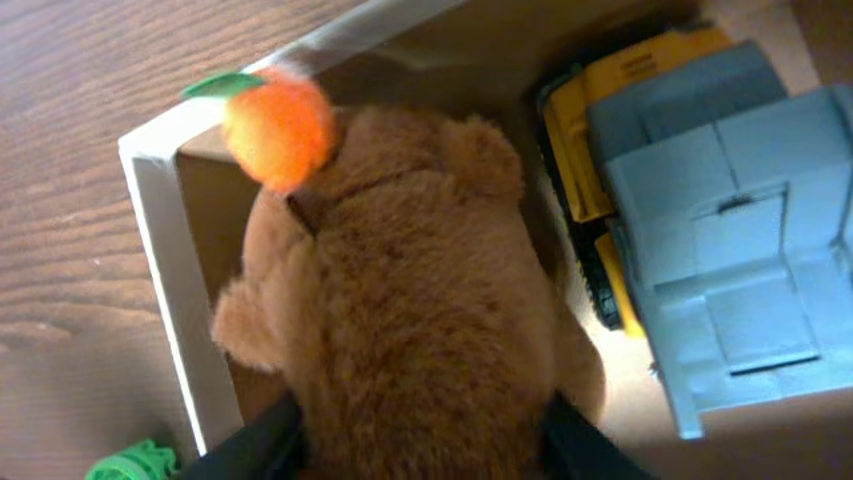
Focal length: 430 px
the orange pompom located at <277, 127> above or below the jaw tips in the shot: above
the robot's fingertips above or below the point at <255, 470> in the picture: above
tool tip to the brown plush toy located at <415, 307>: 0.03 meters
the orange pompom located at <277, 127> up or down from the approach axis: up
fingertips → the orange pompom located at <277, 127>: 0.06 meters
